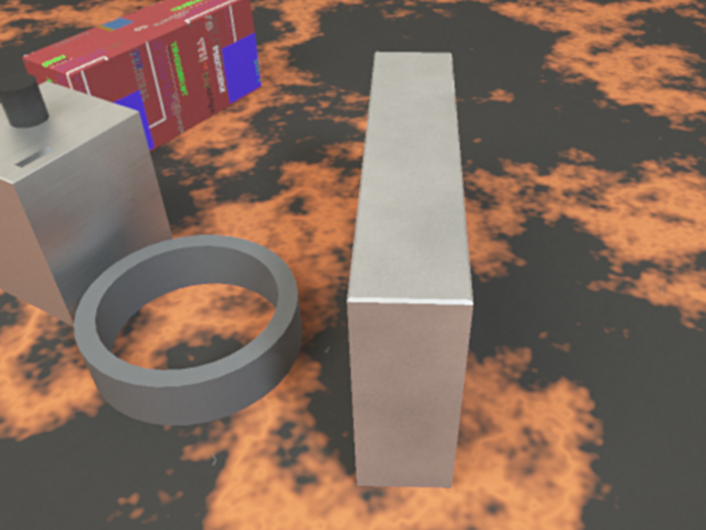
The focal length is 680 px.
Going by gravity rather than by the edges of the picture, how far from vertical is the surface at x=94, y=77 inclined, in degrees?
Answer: 0 deg
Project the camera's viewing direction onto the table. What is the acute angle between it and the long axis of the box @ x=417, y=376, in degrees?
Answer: 6 deg
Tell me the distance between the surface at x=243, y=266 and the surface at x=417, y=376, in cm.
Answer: 14.2 cm
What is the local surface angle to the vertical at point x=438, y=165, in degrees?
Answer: 90 deg
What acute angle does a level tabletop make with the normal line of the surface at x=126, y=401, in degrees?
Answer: 0 deg
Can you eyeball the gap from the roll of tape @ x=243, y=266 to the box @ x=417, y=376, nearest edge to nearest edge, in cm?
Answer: 3.0 cm
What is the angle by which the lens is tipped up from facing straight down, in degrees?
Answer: 50 deg
